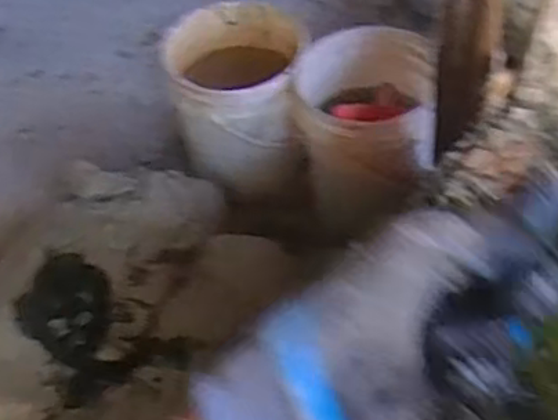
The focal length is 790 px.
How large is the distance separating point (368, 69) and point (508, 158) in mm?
805

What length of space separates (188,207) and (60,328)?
0.40 m

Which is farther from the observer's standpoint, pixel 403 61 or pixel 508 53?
pixel 403 61

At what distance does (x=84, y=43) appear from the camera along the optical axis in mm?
2186

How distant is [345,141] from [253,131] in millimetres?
235

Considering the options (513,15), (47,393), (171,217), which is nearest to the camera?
(513,15)

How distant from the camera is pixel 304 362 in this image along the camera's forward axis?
12.09 inches

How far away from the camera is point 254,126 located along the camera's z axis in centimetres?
166.9

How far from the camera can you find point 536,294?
314mm

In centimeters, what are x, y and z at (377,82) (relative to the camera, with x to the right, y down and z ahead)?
(21.8, -28.2, 174.2)

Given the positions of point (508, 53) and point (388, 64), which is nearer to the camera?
point (508, 53)

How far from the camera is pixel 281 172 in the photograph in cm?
182.5

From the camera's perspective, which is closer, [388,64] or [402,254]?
[402,254]

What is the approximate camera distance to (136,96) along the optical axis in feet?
7.31

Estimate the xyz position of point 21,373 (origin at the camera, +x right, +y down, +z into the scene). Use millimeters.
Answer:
(-438, 278, 1338)

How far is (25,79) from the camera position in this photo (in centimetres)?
219.0

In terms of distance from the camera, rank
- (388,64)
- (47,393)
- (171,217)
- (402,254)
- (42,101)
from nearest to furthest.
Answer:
(402,254)
(47,393)
(171,217)
(388,64)
(42,101)

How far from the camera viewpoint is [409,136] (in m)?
1.47

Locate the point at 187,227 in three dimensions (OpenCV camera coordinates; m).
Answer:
(-0.184, 0.034, 1.579)

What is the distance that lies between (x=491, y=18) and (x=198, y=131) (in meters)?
0.90

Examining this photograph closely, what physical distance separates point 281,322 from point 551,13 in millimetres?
754

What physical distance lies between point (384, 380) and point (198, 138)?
1.50m

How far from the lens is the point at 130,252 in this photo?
1.51m
